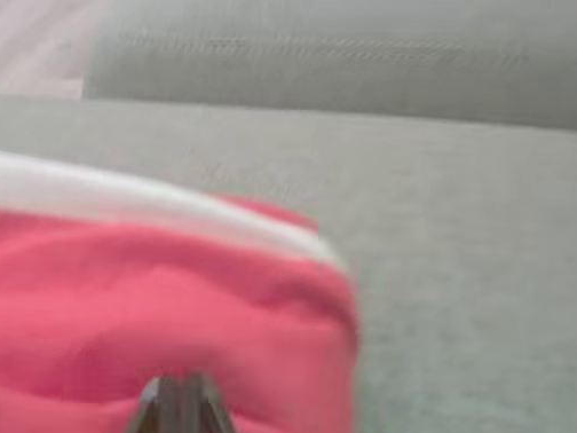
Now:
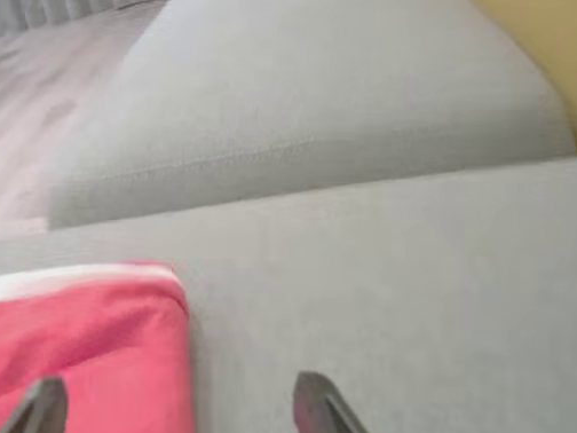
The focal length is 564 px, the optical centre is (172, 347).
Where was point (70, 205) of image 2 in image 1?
[119, 68]
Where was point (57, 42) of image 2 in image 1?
out of view
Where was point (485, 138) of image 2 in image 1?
out of view
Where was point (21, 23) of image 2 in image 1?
out of view
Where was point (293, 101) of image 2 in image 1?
out of view
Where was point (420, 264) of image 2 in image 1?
out of view
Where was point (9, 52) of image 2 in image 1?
out of view
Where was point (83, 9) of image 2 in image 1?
out of view
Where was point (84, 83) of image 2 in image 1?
out of view
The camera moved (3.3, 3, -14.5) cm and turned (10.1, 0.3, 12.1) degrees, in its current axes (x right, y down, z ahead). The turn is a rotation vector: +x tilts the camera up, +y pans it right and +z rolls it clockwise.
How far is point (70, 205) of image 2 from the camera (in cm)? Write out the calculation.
In image 1: (119, 68)
Lens distortion: small
Corrected for the turn = (119, 68) rotated by (-10.1, -0.3, -12.1) degrees = (76, 198)
Disparity in y = 198 - 205 = -7 px, too small to triangulate
Depth ≈ 64.4 cm
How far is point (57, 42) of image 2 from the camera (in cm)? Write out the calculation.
In image 1: out of view, so can't triangulate
Depth ≈ 303.8 cm
